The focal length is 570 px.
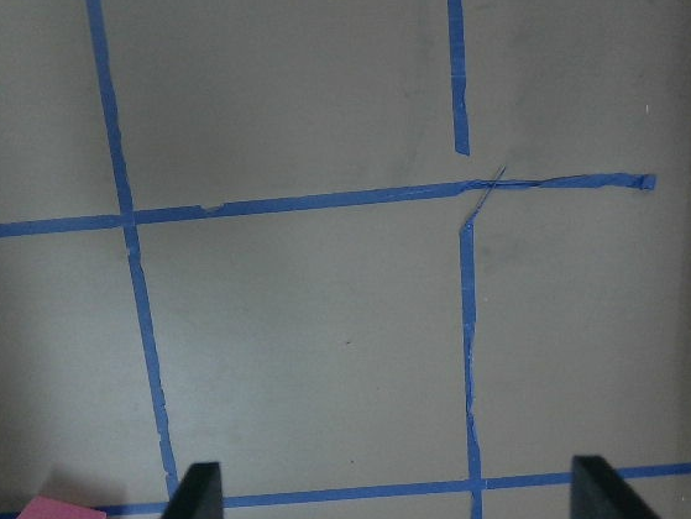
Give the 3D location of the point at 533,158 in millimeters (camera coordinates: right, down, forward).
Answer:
(132, -71, 403)

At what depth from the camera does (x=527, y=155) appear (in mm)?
403

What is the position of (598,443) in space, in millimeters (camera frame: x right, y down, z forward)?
(198, 143, 445)

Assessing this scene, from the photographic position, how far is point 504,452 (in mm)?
447

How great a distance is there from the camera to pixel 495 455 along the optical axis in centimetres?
44.8

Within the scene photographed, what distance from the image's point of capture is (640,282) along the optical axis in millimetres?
419

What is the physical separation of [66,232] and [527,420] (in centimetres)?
37.3

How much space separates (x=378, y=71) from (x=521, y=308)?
0.199 meters

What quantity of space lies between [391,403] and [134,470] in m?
0.211

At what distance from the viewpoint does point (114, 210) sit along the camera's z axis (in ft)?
1.360

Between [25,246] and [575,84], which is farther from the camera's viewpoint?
[25,246]

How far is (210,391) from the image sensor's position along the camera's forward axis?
441 millimetres

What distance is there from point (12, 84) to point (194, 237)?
6.35 inches

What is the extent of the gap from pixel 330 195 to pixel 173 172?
4.42 inches

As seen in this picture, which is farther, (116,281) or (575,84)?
(116,281)

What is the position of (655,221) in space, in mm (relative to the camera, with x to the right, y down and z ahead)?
(223, -27, 410)

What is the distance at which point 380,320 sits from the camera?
1.403ft

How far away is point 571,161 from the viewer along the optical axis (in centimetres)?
40.3

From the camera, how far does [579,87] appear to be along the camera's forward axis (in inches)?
15.48

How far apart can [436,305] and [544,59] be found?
0.186 m
